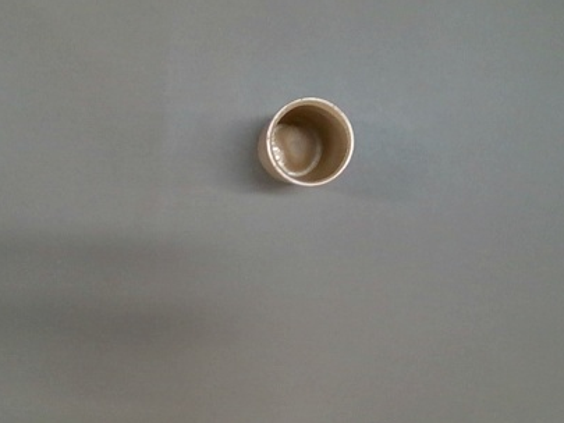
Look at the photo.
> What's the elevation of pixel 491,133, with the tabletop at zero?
0.000 m.
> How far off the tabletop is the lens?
0.622 m.
